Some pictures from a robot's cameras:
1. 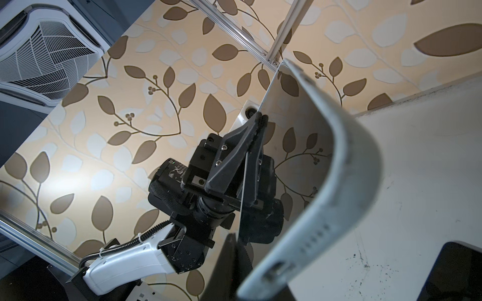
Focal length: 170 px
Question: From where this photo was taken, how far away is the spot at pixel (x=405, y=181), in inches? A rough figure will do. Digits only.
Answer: 14

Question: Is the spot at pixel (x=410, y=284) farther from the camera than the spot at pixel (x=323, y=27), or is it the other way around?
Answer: spot at pixel (x=323, y=27)

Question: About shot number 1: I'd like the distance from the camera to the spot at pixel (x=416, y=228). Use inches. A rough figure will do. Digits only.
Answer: 12

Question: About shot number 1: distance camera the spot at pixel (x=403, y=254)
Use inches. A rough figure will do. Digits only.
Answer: 11

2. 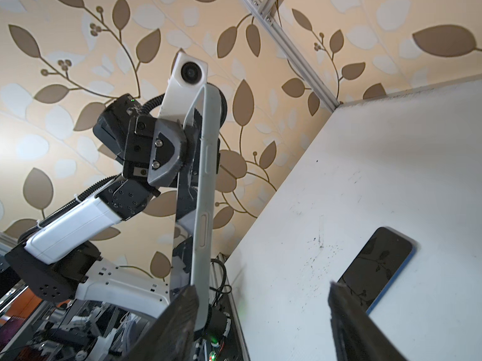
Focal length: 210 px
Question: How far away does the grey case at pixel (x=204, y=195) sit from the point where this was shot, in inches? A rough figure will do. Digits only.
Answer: 5

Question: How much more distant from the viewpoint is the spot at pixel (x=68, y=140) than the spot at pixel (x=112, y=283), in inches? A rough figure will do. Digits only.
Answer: 8

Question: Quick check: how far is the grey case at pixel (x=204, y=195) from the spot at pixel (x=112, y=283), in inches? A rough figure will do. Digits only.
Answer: 18

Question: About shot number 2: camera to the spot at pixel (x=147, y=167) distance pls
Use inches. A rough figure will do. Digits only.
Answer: 11

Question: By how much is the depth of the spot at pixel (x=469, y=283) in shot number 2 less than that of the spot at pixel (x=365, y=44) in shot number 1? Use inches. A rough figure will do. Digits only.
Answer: 9

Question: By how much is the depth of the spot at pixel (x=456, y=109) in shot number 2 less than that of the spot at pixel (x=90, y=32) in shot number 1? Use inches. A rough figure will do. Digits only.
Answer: 41

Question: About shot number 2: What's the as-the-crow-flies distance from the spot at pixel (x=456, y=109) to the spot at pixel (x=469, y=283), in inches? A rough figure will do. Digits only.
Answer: 13

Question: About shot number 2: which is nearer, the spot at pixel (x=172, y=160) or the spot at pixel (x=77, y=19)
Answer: spot at pixel (x=172, y=160)

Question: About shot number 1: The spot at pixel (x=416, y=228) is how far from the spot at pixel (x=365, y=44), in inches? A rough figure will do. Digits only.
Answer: 17

